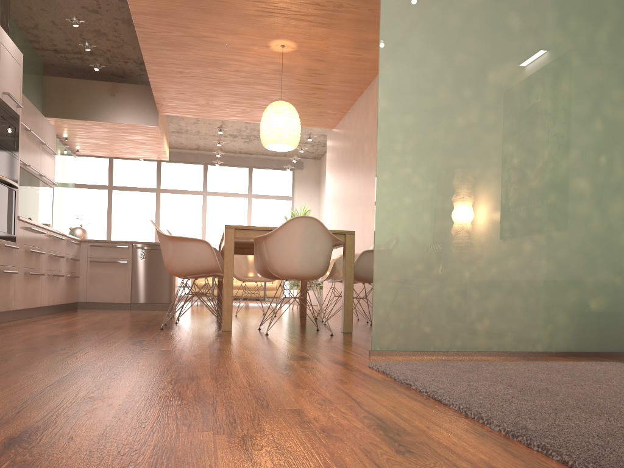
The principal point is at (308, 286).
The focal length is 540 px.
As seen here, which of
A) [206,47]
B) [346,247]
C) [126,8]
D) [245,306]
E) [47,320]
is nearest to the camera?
[346,247]

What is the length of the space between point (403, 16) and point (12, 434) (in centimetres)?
267

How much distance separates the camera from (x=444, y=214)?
113 inches

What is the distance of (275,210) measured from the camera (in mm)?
12496

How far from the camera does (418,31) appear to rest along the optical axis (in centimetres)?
285

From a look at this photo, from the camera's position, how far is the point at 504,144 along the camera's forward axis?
2.94 metres

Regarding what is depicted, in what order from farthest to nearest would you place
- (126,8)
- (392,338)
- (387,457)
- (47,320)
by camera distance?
(126,8)
(47,320)
(392,338)
(387,457)

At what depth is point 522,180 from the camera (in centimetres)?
296

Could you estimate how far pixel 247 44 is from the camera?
544cm

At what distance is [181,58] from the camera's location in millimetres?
5804

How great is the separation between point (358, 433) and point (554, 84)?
259 cm

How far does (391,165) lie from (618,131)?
4.54 feet

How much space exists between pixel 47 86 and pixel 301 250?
564 centimetres

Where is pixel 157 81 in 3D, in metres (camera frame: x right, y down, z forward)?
(-1.81, -2.47, 6.48)

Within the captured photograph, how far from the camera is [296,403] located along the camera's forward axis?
5.21 ft

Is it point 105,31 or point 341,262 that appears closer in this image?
point 341,262

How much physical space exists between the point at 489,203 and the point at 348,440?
6.86 feet

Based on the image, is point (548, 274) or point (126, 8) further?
point (126, 8)

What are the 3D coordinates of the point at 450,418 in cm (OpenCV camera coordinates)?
(38, 36, 145)

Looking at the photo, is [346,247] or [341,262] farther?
[341,262]

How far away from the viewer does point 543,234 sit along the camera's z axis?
9.80 ft

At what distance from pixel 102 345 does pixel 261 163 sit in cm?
998

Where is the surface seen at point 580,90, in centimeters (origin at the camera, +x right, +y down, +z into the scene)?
(154, -110, 303)
